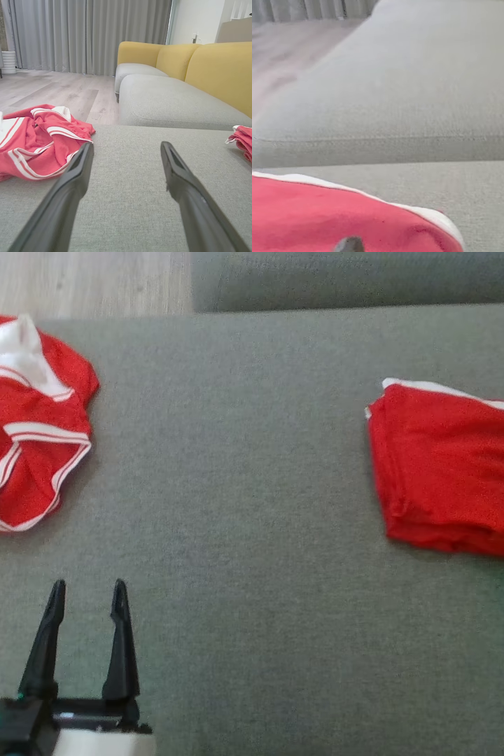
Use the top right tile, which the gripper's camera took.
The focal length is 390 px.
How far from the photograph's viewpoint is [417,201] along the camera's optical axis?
0.30m

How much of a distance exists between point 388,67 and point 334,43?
2.15 m

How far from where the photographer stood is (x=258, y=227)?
0.679ft

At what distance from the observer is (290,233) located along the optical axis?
0.20m

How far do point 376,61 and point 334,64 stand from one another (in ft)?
0.29

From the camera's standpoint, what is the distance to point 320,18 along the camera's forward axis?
12.163 ft

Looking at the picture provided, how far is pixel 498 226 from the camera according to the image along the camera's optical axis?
0.26 m

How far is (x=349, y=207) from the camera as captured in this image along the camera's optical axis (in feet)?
0.69

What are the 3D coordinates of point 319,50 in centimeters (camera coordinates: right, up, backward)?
(-34.5, 44.0, -261.3)

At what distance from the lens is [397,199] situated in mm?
307

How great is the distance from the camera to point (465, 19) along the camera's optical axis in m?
1.06

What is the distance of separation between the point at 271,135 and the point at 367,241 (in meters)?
0.42

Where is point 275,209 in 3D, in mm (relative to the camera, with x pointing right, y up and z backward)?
(-56, -46, -216)

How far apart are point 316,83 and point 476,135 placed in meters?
0.31

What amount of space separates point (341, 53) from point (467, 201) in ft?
2.13

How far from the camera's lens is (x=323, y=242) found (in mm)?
199

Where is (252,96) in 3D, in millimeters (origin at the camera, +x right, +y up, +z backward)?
(-554, 119, -1910)
